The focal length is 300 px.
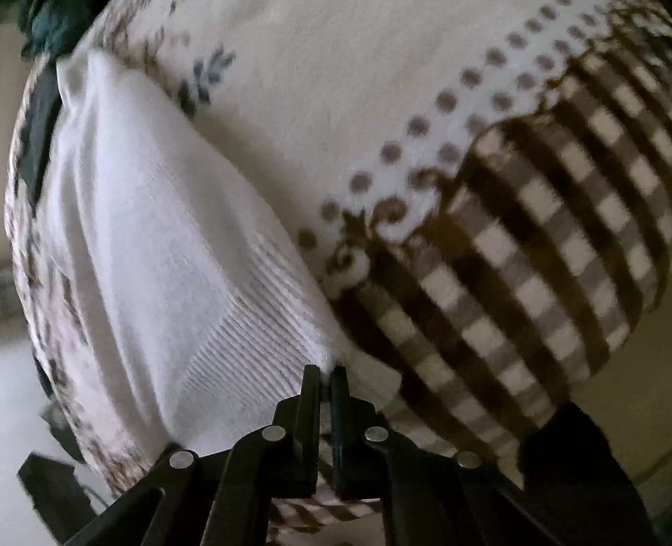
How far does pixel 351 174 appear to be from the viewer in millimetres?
148

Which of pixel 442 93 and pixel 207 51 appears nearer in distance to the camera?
pixel 442 93

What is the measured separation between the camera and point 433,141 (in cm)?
13.0

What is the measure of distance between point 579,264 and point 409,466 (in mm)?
124

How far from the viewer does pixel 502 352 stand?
12.9 centimetres

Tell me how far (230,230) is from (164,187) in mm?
57

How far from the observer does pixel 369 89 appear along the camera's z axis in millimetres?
137

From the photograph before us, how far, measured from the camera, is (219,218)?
150 millimetres

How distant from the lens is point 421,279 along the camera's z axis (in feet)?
0.463

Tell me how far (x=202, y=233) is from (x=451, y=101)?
0.481 feet

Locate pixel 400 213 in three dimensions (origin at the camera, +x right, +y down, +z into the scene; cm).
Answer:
(3.1, -2.9, 14.1)

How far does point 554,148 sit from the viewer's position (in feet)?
0.346

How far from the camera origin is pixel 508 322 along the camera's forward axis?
0.126 m

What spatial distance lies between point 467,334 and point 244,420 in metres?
0.142

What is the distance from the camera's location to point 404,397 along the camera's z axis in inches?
5.96

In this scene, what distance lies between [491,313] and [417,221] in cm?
5.8

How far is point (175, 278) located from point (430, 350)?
0.152m

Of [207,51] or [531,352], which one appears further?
[207,51]

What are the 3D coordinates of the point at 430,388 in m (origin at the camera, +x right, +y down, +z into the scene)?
(0.051, 0.061, 0.146)

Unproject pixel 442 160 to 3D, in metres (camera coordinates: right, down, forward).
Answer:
(0.051, -0.055, 0.130)
